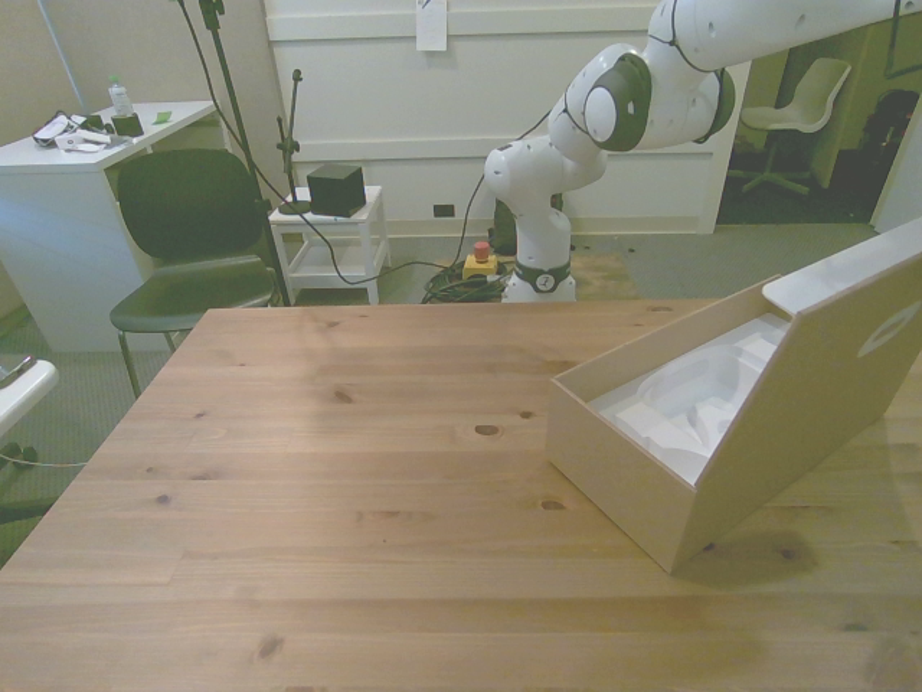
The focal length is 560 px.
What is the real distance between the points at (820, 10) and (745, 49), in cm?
7.1
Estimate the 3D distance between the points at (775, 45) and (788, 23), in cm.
2.5
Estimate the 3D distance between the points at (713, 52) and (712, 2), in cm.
5.3
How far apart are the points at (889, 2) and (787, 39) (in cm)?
8.8
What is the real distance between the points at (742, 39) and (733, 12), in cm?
3.0
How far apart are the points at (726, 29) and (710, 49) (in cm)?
3.5
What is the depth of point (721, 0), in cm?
59.9
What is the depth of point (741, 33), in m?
0.600
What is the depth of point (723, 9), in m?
0.599
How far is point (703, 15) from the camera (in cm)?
62.2
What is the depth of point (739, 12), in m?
0.588
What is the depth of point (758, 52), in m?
0.620
